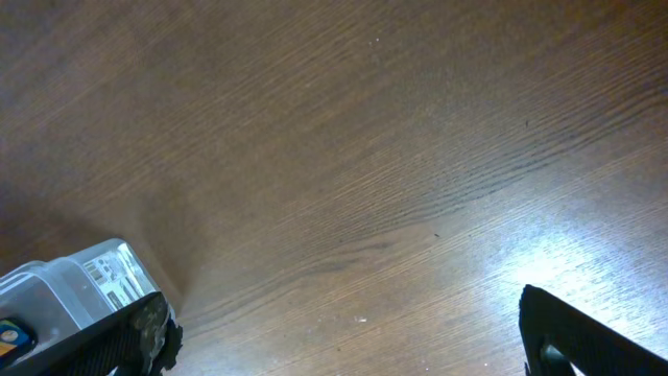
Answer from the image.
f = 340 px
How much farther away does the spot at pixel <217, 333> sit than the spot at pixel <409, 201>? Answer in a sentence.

The spot at pixel <217, 333> is more remote from the camera than the spot at pixel <409, 201> by 50 millimetres.

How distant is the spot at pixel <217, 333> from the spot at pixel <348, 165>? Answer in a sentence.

The spot at pixel <348, 165> and the spot at pixel <217, 333> are 234 millimetres apart.

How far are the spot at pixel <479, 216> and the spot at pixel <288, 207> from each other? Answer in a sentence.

The spot at pixel <288, 207> lies at a distance from the spot at pixel <479, 216> of about 181 millimetres.

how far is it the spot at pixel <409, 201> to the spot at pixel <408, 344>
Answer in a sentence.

The Euclidean distance from the spot at pixel <409, 201> to the spot at pixel <408, 344> measures 152 millimetres.

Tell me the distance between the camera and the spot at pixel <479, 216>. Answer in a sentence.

The range from the camera to the spot at pixel <479, 216> is 315 millimetres.

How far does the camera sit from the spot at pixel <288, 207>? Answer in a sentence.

The camera is separated from the spot at pixel <288, 207> by 332 millimetres.

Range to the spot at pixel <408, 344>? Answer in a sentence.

The spot at pixel <408, 344> lies at roughly 349 millimetres from the camera.

